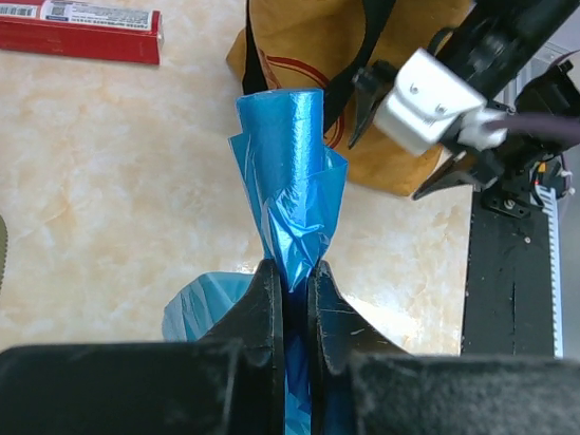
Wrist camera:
Query: Check whether the distance from the camera to the spot at 1,288 is below 72 cm. (Y/N)
Result: Y
Query: Check whether the distance from the camera to the spot at 153,55 is below 20 cm. (Y/N)
Result: N
Query: Check whether the distance from the camera to the spot at 353,77 is below 70 cm. (Y/N)
Result: Y
Query: Check whether the distance from the camera to the spot at 406,16 is below 10 cm. (Y/N)
Result: N
Query: Check whether the distance from the camera to the spot at 209,238 is below 81 cm. (Y/N)
Result: Y
Query: Check whether the distance from the camera to the spot at 171,242 is below 30 cm. (Y/N)
Result: N
